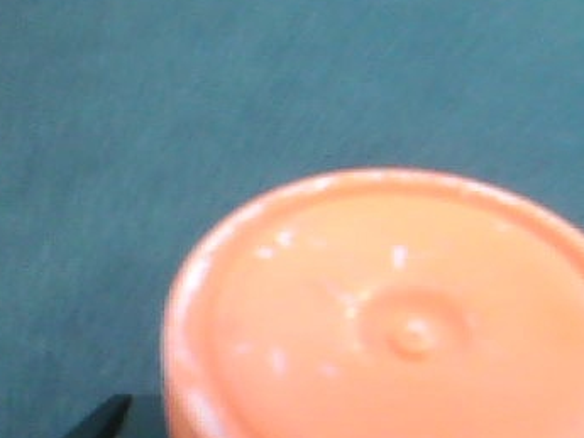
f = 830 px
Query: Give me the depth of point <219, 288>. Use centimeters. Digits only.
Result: 8.1
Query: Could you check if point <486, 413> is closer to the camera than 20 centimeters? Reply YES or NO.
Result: YES
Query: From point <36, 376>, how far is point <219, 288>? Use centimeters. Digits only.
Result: 19.6
